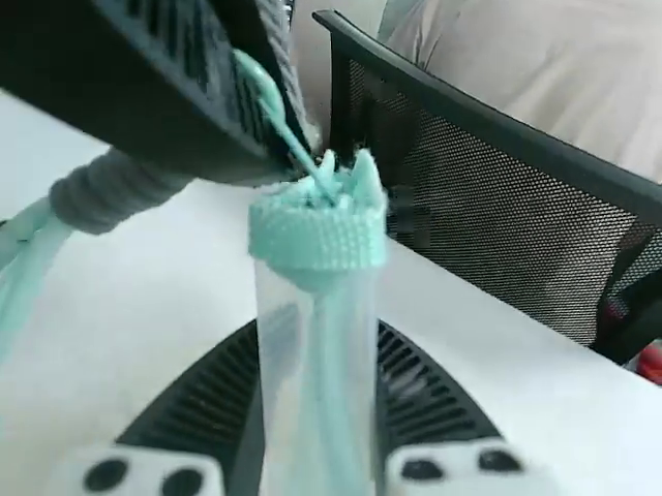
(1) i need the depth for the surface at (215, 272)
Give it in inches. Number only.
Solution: 15.6
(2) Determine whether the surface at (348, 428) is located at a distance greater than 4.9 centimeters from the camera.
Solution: yep
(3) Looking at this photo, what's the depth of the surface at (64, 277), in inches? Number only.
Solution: 13.5
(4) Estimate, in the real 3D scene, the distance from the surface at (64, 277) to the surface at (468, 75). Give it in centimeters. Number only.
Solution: 48.9
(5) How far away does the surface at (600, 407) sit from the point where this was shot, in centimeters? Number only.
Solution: 39.8
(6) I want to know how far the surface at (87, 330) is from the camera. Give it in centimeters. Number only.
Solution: 31.2
